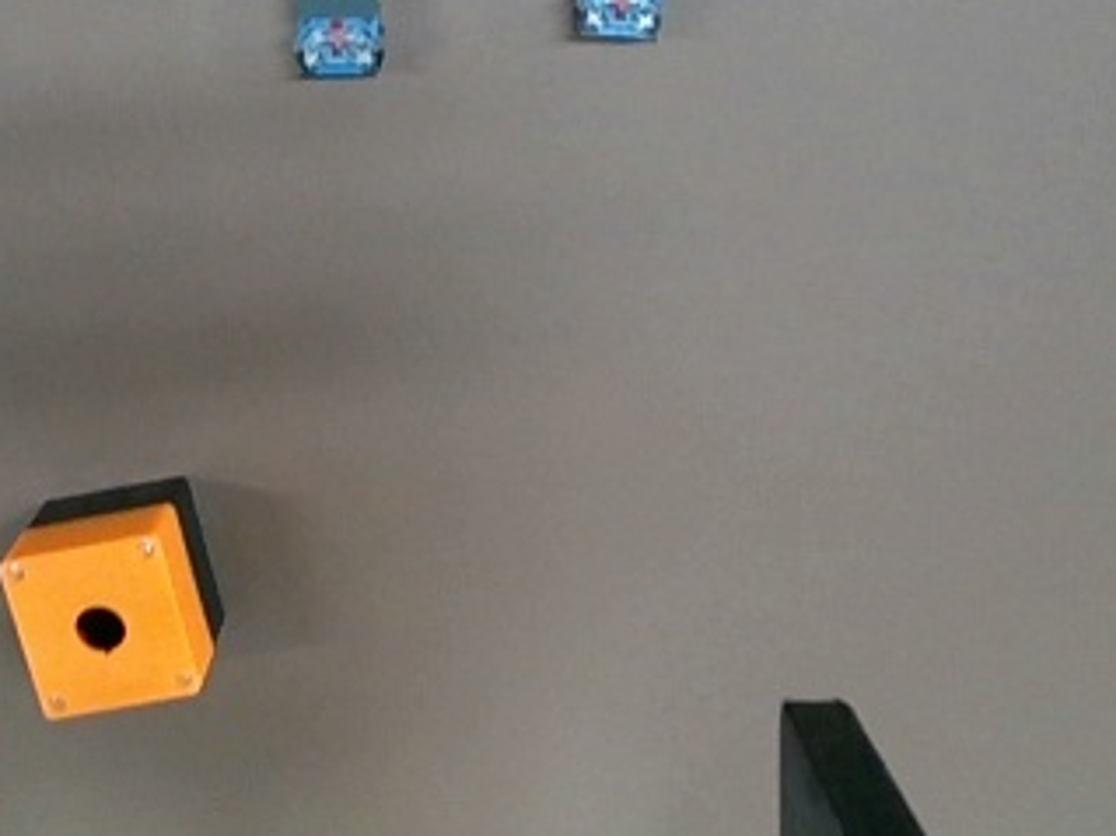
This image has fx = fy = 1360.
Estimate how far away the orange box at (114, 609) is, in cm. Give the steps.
Physical span ≈ 9.9 cm
Edges: (91, 493), (134, 706)
Span in pixels = √((134 - 91)² + (706 - 493)²) = 217 px
Distance from the camera = focal length × physical span / span in pixels = 1360 × 9.9 / 217 = 62.0 cm
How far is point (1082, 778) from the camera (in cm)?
67.8
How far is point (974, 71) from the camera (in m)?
0.592
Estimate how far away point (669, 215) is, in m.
0.607
